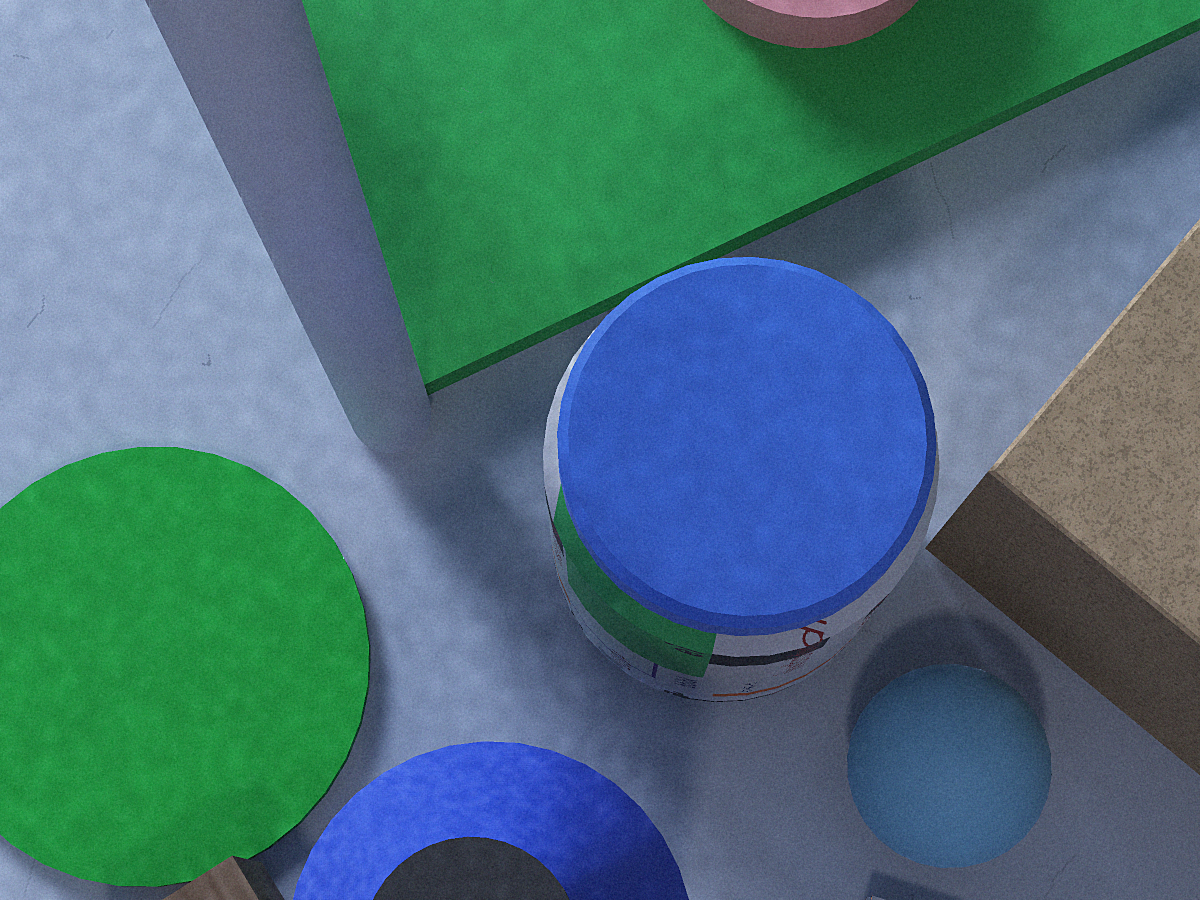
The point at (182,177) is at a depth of 56.8 cm.
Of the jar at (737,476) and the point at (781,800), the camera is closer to the jar at (737,476).
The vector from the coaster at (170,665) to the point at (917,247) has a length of 19.3 cm.
